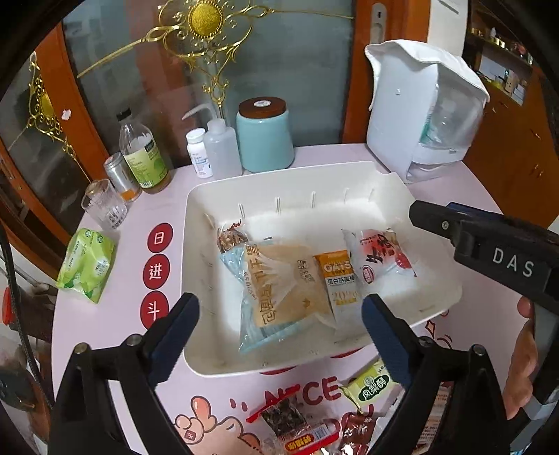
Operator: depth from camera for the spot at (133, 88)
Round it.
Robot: 29 cm
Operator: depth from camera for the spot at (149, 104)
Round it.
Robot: 34 cm
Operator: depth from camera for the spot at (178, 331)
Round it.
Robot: 8 cm
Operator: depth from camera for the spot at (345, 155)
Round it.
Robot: 46 cm
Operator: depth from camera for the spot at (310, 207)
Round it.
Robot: 36 cm
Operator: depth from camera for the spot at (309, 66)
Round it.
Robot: 35 cm
